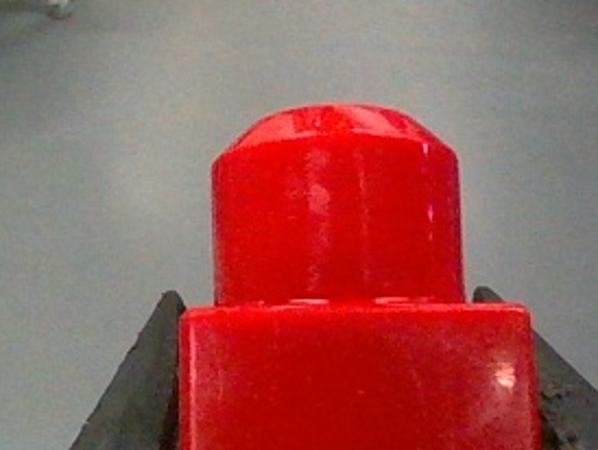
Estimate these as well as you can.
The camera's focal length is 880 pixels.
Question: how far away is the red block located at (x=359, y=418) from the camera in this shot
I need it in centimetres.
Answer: approx. 8 centimetres

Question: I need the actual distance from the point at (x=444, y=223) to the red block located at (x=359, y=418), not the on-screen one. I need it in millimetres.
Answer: approx. 21 millimetres

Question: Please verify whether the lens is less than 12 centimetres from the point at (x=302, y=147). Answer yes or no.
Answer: yes

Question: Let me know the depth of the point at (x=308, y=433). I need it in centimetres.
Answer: approx. 8 centimetres

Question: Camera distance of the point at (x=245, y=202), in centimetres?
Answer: approx. 9 centimetres

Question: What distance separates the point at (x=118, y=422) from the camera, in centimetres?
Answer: approx. 8 centimetres

